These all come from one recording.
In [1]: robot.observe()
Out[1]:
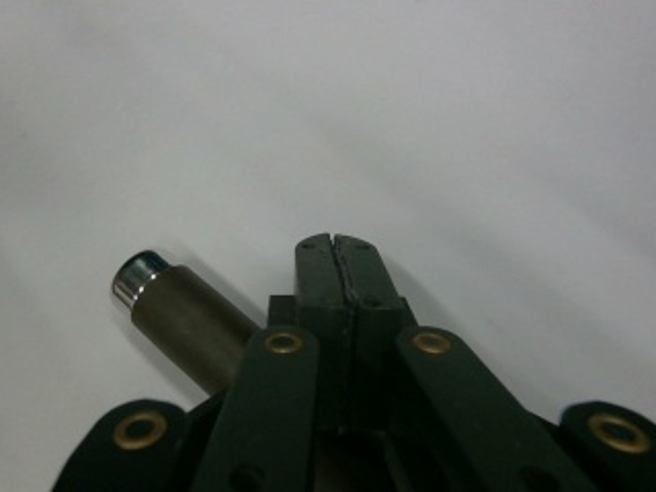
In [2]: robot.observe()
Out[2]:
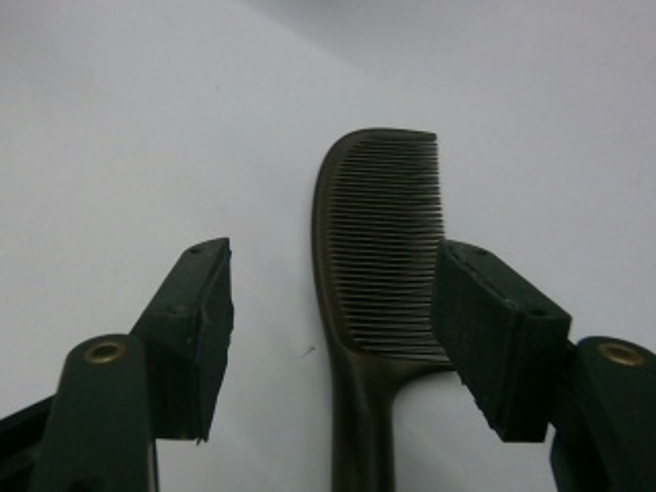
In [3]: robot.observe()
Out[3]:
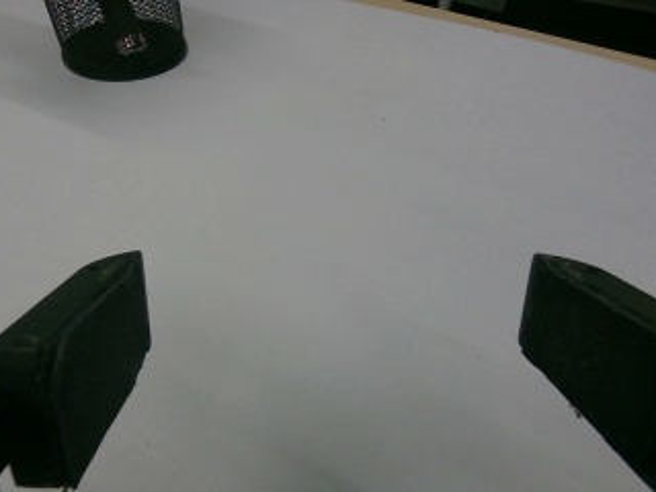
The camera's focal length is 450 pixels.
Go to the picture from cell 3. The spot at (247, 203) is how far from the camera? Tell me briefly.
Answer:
It's 210mm away.
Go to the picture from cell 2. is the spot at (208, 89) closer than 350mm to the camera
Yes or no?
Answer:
yes
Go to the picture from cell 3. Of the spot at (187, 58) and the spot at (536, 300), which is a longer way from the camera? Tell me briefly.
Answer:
It would be the spot at (187, 58).
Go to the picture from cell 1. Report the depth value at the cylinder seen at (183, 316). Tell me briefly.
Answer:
I'd estimate 85mm.
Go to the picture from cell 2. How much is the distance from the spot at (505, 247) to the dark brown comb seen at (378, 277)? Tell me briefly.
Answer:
Close to 51mm.
